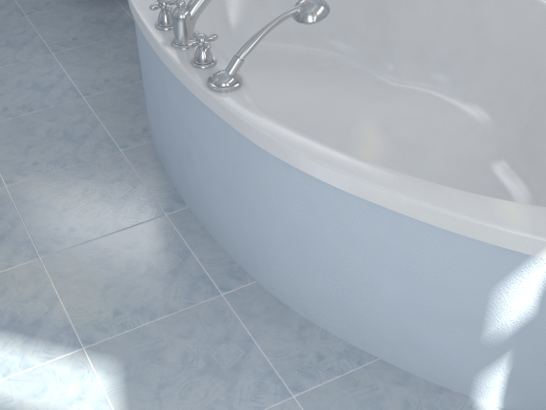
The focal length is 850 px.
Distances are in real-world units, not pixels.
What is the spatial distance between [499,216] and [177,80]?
838 mm

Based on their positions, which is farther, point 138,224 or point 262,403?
point 138,224

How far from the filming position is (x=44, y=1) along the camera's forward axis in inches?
125

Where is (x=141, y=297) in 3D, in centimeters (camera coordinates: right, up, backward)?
(-30, -21, -193)

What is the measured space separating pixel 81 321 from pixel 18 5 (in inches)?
68.0

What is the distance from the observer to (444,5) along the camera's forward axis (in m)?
2.51

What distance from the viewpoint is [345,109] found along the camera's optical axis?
2495mm

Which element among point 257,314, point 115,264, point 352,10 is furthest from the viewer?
point 352,10

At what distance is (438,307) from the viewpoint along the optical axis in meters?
1.60

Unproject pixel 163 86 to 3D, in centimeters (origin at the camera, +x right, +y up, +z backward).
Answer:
(-27, 29, -206)

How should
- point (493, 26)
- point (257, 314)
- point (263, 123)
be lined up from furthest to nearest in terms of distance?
point (493, 26)
point (257, 314)
point (263, 123)

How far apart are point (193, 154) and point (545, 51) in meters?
0.97

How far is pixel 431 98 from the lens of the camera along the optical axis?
252cm

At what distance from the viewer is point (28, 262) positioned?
204 centimetres

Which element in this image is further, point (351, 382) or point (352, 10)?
point (352, 10)

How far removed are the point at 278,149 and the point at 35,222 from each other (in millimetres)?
823

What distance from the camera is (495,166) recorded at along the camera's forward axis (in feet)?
7.36

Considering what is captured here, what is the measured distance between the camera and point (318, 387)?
1.72 metres

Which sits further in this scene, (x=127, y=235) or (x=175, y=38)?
(x=127, y=235)

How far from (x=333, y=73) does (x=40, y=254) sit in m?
1.10

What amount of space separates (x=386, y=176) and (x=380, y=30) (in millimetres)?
1213

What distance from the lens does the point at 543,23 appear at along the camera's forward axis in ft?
7.40

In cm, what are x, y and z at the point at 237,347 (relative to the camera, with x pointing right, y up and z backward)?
(-8, -31, -181)
